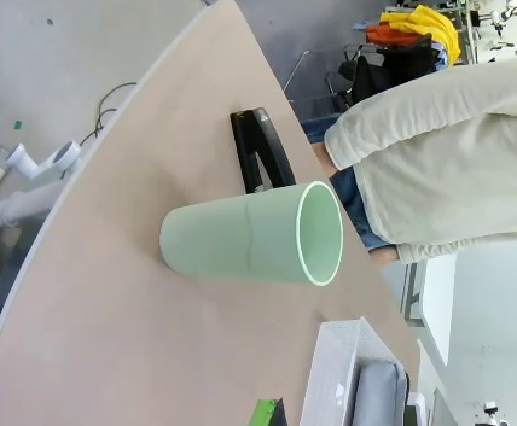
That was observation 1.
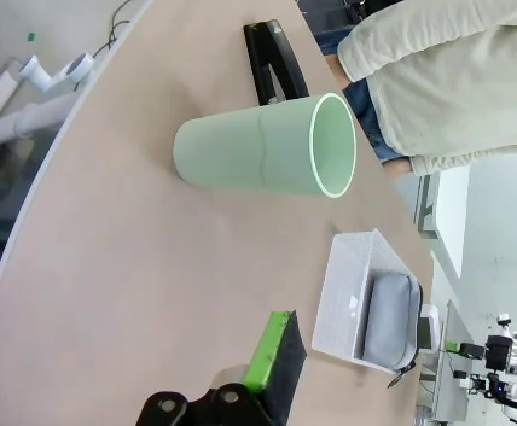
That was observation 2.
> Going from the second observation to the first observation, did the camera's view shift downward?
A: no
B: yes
A
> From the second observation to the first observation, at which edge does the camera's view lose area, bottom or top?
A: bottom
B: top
A
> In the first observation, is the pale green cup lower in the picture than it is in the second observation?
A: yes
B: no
A
